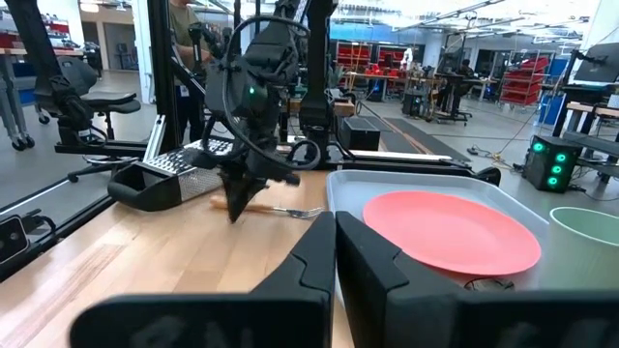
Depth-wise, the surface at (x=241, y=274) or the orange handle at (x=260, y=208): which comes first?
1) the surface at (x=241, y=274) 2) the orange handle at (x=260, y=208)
1)
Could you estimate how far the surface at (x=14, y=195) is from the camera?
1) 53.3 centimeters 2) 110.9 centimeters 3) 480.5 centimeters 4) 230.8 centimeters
4)
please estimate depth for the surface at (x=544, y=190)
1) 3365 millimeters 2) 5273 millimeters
1)
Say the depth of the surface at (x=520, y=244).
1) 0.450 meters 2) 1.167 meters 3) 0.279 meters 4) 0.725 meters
1)
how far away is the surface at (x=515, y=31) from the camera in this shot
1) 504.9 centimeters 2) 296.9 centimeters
1)
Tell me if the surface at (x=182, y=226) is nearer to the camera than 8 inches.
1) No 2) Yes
1)
